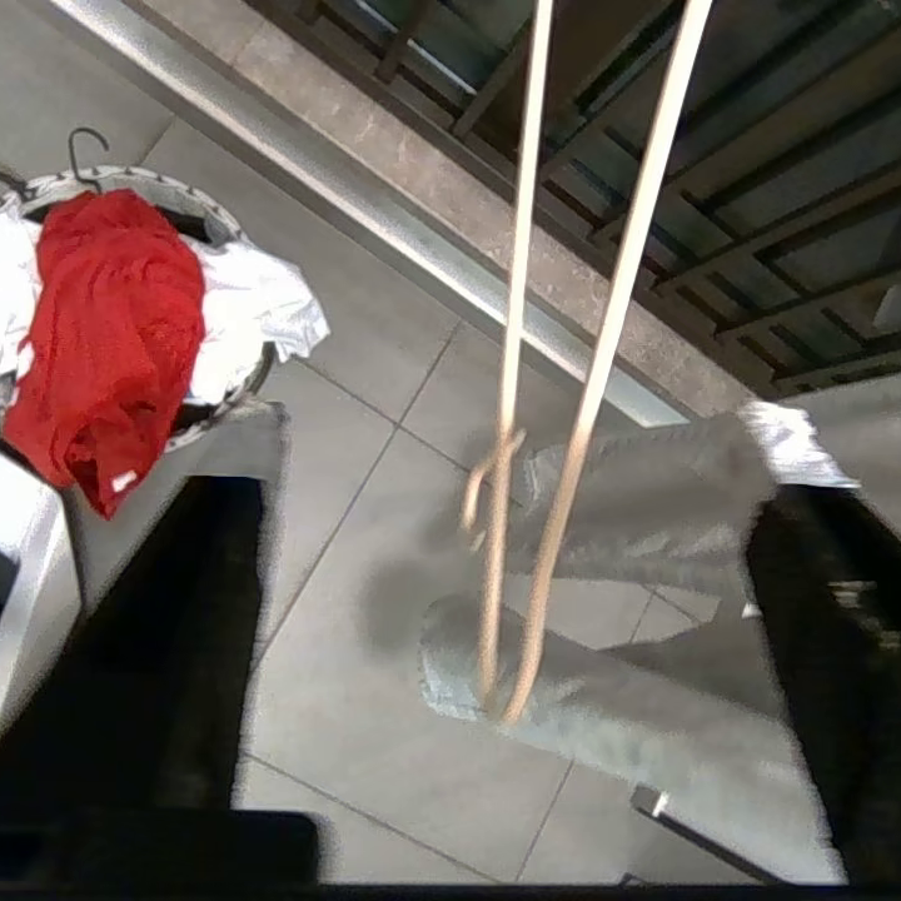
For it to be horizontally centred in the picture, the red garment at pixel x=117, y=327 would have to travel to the right.
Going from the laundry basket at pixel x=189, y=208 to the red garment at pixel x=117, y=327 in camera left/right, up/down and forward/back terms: 5.5 cm left, 17.7 cm down and 10.7 cm back.
